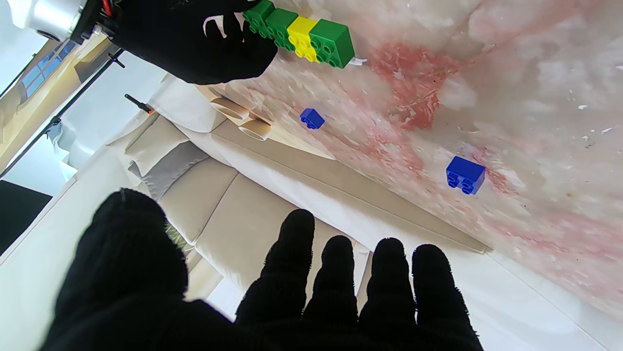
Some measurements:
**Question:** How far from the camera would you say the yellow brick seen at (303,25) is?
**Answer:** 24.5 centimetres

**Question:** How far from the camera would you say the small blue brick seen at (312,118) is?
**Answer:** 43.5 centimetres

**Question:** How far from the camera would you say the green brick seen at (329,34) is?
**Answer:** 22.5 centimetres

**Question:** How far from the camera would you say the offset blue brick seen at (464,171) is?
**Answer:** 27.1 centimetres

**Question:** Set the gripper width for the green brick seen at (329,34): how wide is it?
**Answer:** 3.4 centimetres

